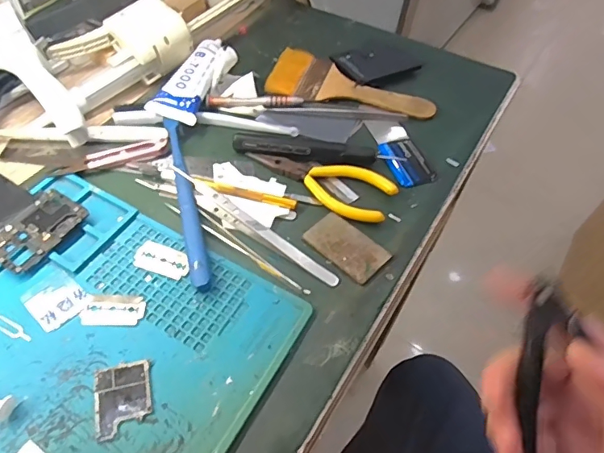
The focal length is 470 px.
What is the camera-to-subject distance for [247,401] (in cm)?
28.1

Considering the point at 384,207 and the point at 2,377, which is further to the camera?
the point at 384,207

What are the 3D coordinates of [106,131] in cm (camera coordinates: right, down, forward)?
(-17.7, -8.5, 41.2)

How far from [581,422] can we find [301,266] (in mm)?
193

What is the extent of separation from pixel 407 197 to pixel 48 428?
307 mm

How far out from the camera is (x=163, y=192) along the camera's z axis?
1.252ft

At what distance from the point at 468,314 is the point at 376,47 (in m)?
1.060

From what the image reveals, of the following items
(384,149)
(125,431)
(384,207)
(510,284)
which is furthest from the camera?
(510,284)

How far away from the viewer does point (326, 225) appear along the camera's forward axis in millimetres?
371

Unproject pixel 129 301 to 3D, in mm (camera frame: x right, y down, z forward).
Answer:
(-119, 52, 314)

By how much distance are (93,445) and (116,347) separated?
60 millimetres

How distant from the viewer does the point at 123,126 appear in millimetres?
419

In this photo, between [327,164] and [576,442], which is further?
[327,164]

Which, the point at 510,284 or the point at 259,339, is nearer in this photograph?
the point at 259,339

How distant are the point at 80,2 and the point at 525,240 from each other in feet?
4.477

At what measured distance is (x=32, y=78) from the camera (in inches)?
15.41

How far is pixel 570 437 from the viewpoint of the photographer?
0.293 m

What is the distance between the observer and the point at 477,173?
1.507 meters

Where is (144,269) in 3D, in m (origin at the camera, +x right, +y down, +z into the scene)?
(-0.115, 0.031, 0.332)

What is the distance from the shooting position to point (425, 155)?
42.7 centimetres

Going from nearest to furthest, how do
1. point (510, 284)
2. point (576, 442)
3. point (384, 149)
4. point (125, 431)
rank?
point (125, 431)
point (576, 442)
point (384, 149)
point (510, 284)

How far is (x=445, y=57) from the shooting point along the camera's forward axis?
1.695ft

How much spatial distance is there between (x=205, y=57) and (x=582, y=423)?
41.6 cm
